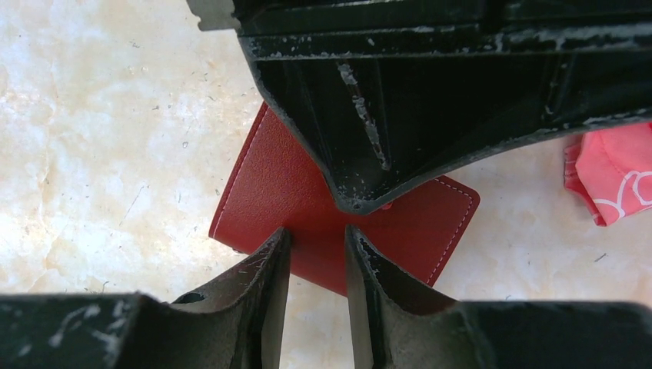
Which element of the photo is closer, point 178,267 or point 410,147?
point 410,147

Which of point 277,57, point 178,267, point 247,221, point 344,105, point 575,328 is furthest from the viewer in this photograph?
point 178,267

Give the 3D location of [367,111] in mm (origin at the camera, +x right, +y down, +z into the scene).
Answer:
(10, -18, 78)

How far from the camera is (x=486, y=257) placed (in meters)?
0.18

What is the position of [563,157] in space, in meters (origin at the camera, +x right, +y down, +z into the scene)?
(0.125, -0.016, 0.173)

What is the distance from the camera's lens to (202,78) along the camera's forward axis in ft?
0.54

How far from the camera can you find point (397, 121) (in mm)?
81

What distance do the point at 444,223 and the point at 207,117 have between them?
0.406 feet

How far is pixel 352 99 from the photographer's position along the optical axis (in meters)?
0.08

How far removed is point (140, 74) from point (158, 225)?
7.6 centimetres

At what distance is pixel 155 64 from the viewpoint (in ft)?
0.53

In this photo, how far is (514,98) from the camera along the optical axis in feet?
0.20

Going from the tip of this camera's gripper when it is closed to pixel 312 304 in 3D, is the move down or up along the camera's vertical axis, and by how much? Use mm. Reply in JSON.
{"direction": "down", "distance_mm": 43}

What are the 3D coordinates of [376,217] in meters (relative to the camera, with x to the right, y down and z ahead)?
(0.022, 0.013, 0.147)

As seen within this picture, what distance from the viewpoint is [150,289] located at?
6.95 inches

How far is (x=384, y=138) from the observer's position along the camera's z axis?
0.09 meters

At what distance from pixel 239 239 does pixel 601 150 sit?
0.18 metres

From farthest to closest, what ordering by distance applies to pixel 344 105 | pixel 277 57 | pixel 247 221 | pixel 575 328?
pixel 247 221, pixel 344 105, pixel 277 57, pixel 575 328

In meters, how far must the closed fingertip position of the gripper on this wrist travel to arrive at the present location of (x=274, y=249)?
0.04

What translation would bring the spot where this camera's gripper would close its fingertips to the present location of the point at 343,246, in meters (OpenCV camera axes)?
(0.012, 0.007, 0.004)

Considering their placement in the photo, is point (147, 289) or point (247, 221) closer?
point (247, 221)

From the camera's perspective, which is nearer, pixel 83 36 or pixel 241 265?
pixel 241 265

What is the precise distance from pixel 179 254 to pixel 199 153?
0.05 m

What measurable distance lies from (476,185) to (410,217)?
0.05 metres

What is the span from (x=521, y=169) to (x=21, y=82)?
0.839ft

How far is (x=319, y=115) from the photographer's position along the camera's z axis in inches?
3.52

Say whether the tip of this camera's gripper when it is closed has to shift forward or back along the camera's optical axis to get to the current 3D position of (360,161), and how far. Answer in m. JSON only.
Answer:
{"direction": "back", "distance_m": 0.052}
